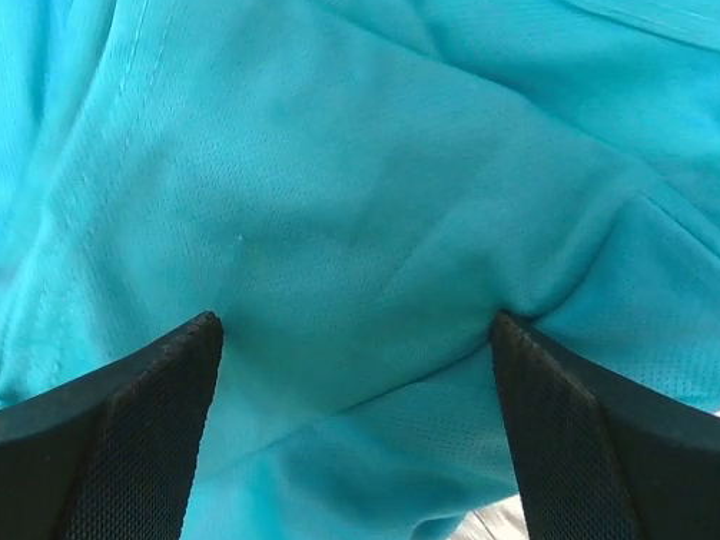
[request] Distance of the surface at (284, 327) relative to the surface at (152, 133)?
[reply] approx. 6.1 cm
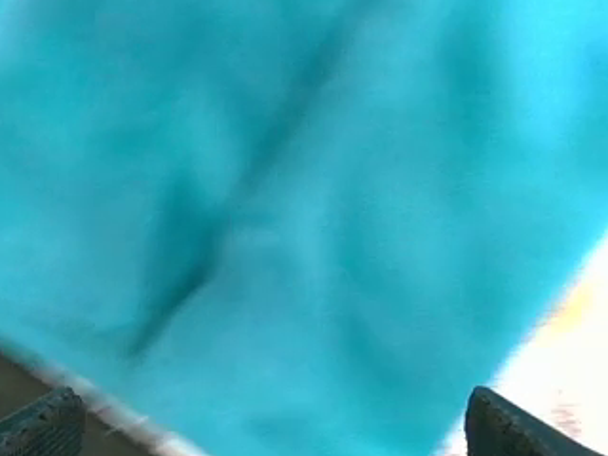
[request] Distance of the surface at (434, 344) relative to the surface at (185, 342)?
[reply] approx. 7.3 cm
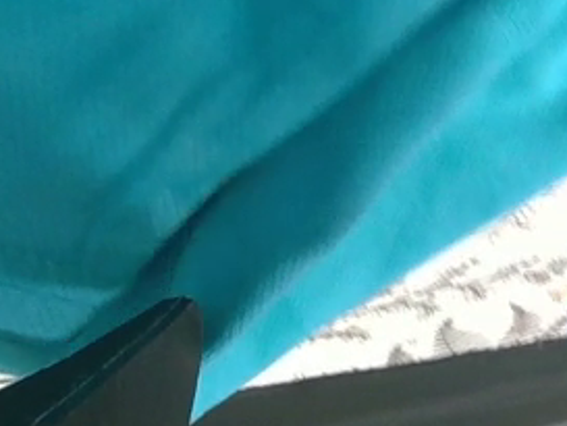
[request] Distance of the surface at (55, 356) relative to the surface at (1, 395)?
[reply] approx. 7.8 cm
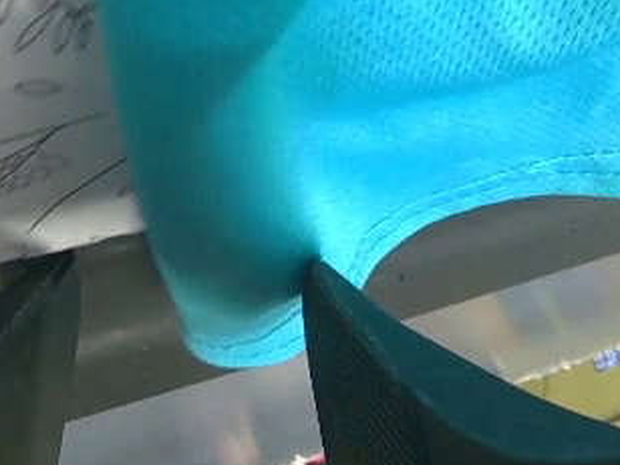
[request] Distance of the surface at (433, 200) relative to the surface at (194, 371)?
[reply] approx. 11.0 cm
